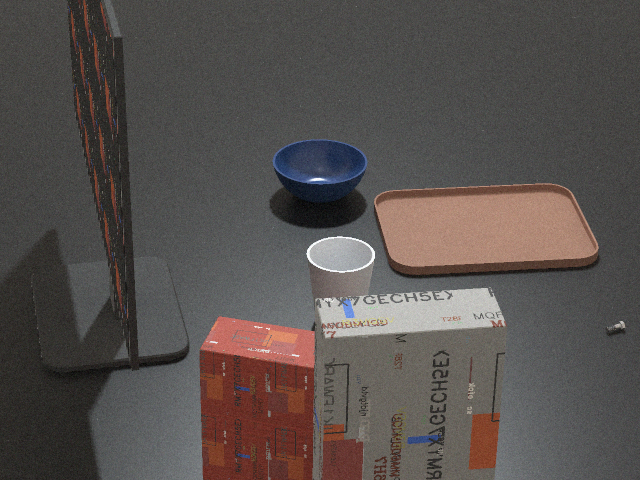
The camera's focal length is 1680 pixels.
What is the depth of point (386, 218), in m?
2.213
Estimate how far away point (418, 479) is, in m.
1.482
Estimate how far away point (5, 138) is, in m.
2.400
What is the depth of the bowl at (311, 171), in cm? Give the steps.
Actual span ≈ 12.1 cm
Opposite edges: (275, 171), (365, 171)
Span in the image = 365 - 275 = 90 px
Distance from the camera = focal length · actual span / span in the image = 1680 · 12.1 / 90 = 225.9 cm
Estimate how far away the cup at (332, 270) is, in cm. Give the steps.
Actual span ≈ 7.2 cm
Opposite edges: (310, 274), (372, 265)
Span in the image = √((372 - 310)² + (274 - 265)²) = 63 px
Distance from the camera = focal length · actual span / span in the image = 1680 · 7.2 / 63 = 192.0 cm
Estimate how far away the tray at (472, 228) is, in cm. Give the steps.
Actual span ≈ 27.5 cm
Opposite edges: (380, 233), (587, 223)
Span in the image = √((587 - 380)² + (233 - 223)²) = 207 px
Distance from the camera = focal length · actual span / span in the image = 1680 · 27.5 / 207 = 223.2 cm
